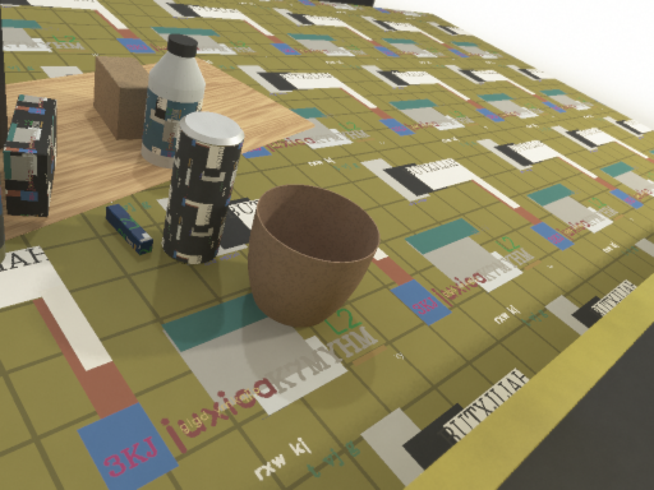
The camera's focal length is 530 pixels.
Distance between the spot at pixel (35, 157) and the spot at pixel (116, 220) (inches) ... 3
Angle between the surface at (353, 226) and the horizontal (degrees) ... 88
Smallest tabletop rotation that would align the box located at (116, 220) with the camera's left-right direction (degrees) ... 43
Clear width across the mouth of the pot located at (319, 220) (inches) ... 4
